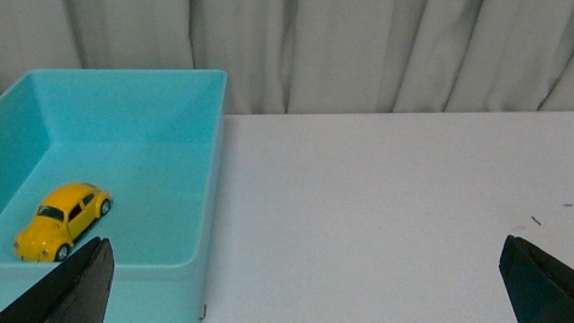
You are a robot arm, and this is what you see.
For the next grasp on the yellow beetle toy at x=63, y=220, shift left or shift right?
Left

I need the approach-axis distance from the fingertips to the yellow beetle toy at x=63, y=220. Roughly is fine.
Approximately 10 inches

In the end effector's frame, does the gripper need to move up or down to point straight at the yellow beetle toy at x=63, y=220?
Down

